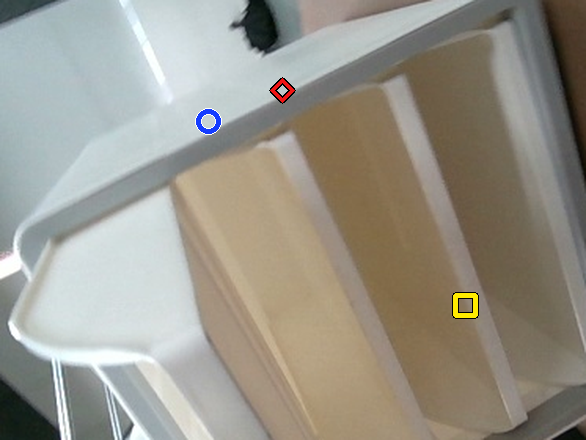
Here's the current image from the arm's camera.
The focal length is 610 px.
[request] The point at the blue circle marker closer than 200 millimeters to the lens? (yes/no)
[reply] No.
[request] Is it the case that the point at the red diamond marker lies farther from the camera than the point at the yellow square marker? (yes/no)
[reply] No.
